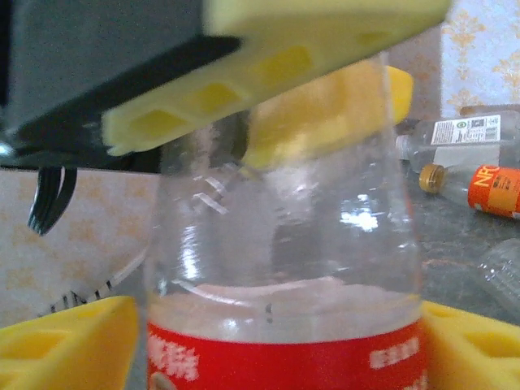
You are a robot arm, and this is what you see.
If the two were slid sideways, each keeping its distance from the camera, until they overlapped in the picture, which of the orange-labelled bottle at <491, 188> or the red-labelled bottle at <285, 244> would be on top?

the red-labelled bottle

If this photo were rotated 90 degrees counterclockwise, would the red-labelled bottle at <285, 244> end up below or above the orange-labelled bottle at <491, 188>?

below

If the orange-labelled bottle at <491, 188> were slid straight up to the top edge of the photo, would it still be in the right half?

yes

